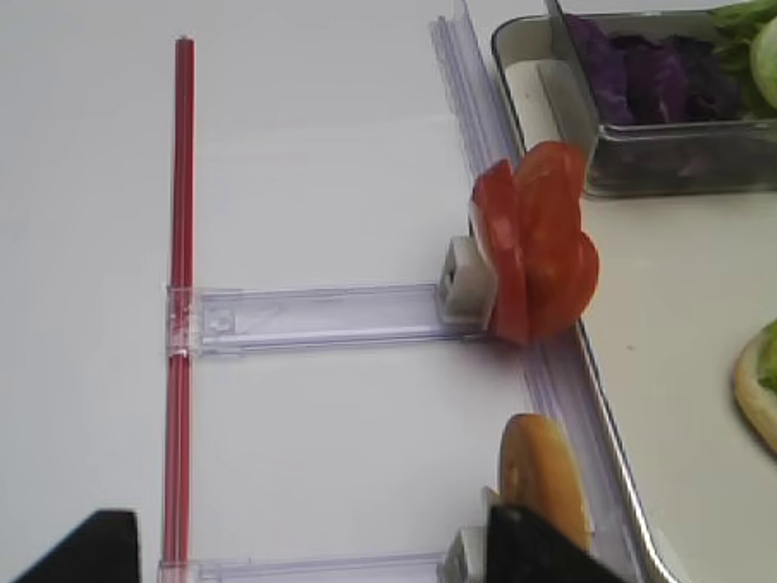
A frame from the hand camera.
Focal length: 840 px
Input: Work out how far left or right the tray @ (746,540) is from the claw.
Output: 0.181 meters right
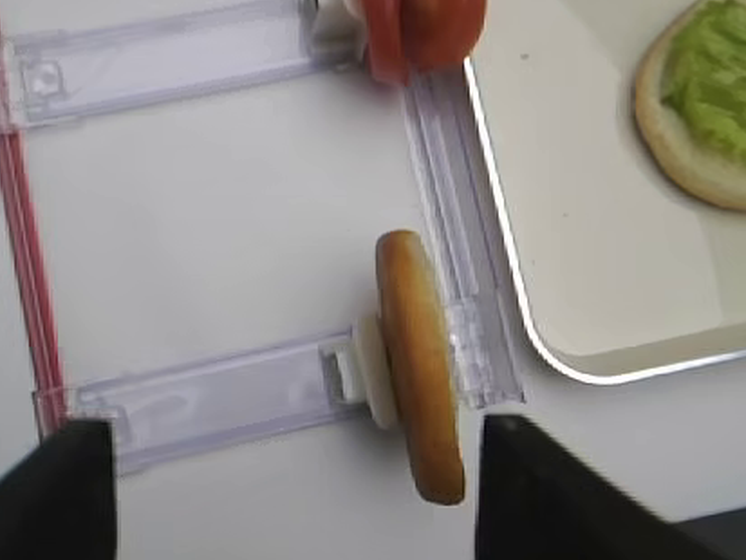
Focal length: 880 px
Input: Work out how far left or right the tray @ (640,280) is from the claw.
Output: 0.142 meters right
